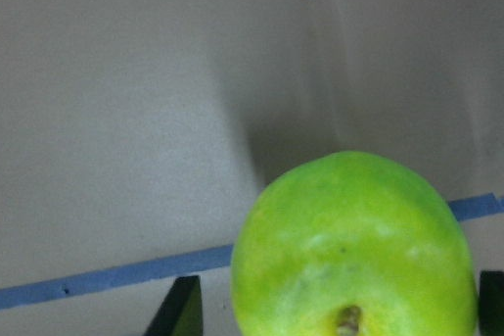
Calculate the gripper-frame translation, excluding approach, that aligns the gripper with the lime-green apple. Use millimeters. 2 mm right, then 24 mm up
